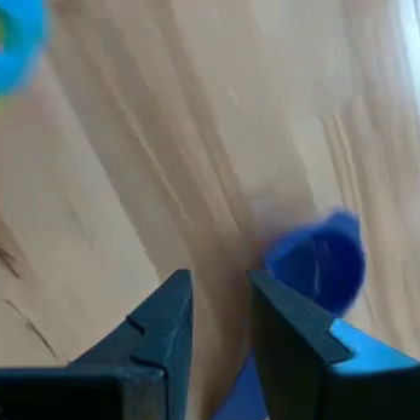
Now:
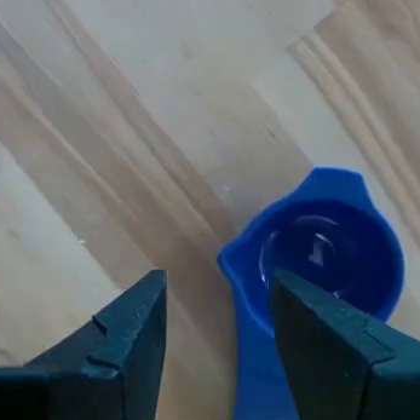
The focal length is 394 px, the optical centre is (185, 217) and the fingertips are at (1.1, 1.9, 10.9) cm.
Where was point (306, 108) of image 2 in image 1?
[321, 162]
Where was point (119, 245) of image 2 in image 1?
[168, 239]
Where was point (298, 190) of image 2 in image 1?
[324, 223]
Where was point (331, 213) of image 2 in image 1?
[329, 241]
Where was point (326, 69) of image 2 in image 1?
[337, 138]
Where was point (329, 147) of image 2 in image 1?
[327, 192]
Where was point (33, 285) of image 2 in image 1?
[79, 264]
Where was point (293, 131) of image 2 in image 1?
[310, 176]
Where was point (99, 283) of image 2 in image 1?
[145, 268]
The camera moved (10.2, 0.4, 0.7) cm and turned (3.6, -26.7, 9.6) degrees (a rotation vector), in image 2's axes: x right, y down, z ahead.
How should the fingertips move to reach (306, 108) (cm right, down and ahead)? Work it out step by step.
Match in image 1: (321, 162)
Lens distortion: small
Without the rotation = (321, 162) rotated by (-3.6, 26.7, -9.6) degrees = (570, 125)
Disparity in x = 570 − 306 = 264 px
Pixels from centre = 570 − 185 = 385 px
Depth = (focal length × move right − pixels from centre × move ahead) / disparity = (394 × 10.2 − 385 × 0.7) / 264 = (4018.8 − 269.5) / 264 = 3749.3 / 264 = 14.2 cm
Right of the camera = (x − centre x) × depth / focal length = (306 − 185) × 14.2 / 394 = 4.4 cm
Down from the camera = (y − centre y) × depth / focal length = (108 − 217) × 14.2 / 394 = -3.9 cm
From the fingertips = (right, down, depth) − fingertips = (4.4, -3.9, 14.2) − (1.1, 1.9, 10.9) = (3.3, -5.8, 3.3) cm
Would closing now pinch that exact spot? no
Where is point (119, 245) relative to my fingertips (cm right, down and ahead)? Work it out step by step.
Match in image 1: (168, 239)
Lens distortion: small
Without the rotation = (168, 239) rotated by (-3.6, 26.7, -9.6) degrees = (369, 254)
Disparity in x = 369 − 119 = 250 px
Pixels from centre = 369 − 185 = 184 px
Depth = (focal length × move right − pixels from centre × move ahead) / disparity = (394 × 10.2 − 184 × 0.7) / 250 = (4018.8 − 128.8) / 250 = 3890 / 250 = 15.6 cm
Right of the camera = (x − centre x) × depth / focal length = (119 − 185) × 15.6 / 394 = -2.6 cm
Down from the camera = (y − centre y) × depth / focal length = (245 − 217) × 15.6 / 394 = 1.1 cm
From the fingertips = (right, down, depth) − fingertips = (-2.6, 1.1, 15.6) − (1.1, 1.9, 10.9) = (-3.7, -0.8, 4.7) cm
Would closing now pinch that exact spot? no
